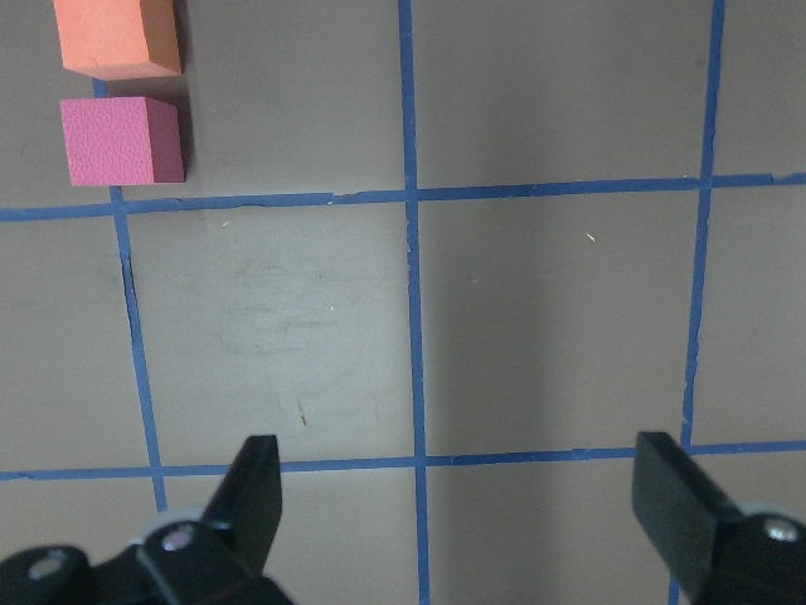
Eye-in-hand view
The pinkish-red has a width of 8.0 centimeters.
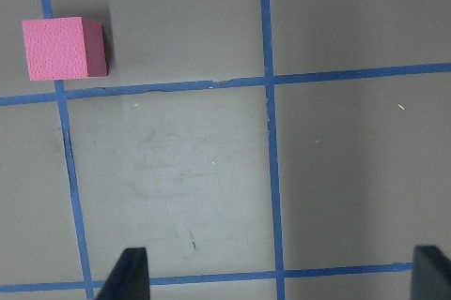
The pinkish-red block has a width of 8.1 centimeters.
